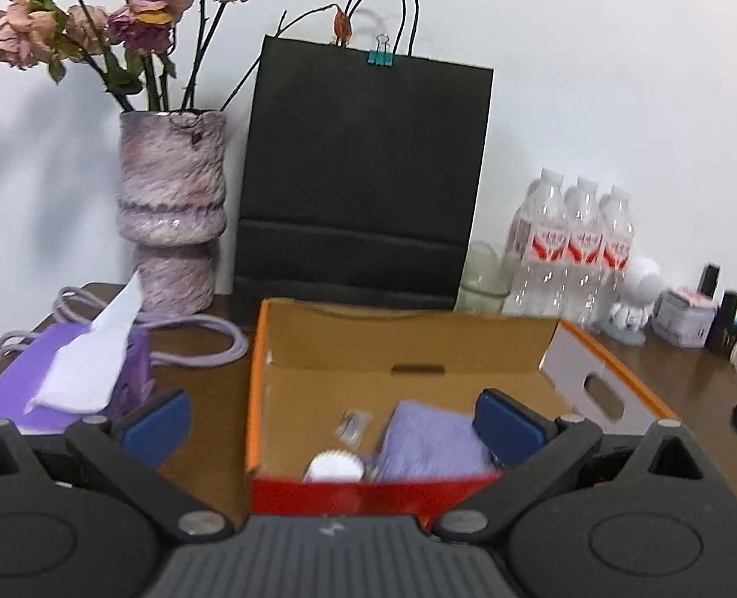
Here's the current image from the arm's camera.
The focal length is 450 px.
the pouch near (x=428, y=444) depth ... 33.9cm
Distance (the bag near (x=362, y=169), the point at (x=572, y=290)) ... 36.2cm
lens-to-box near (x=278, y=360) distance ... 43.2cm
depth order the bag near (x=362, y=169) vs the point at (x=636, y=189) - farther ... the point at (x=636, y=189)
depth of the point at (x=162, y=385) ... 37.2cm
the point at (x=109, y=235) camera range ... 55.3cm
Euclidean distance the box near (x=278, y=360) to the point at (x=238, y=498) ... 17.5cm
